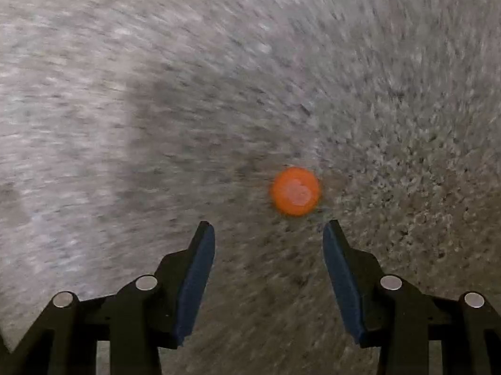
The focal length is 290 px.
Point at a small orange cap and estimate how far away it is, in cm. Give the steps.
Position in the image: (295, 191)
Edge pixels: (271, 183), (319, 199)
Size in pixels = √((319 − 271)² + (199 − 183)²) = 51 px
Actual size ≈ 3.3 cm
Distance from the camera = focal length × actual size / size in pixels = 290 × 3.3 / 51 = 18.8 cm
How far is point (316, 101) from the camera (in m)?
0.20
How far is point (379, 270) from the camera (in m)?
0.09
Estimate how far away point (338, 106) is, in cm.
19.5
